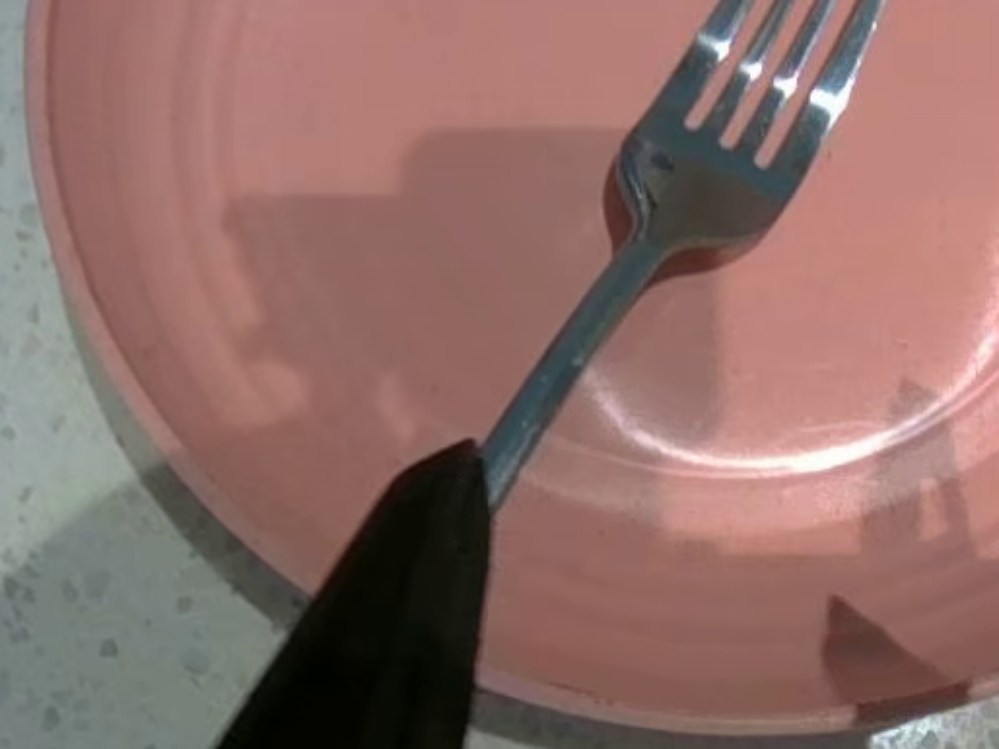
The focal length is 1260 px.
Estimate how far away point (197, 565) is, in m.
0.191
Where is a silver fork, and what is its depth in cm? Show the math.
Location: (704, 197)
Endpoints: (618, 156), (747, 243)
Size in pixels = sqrt((747 - 618)^2 + (243 - 156)^2) = 156 px
Physical size: about 2.5 cm
Distance from the camera = focal length * physical size / size in pixels = 1260 * 2.5 / 156 = 20.2 cm
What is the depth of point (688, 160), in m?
0.198
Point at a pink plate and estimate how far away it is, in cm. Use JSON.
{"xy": [358, 22], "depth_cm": 20.0}
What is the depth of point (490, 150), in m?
0.199
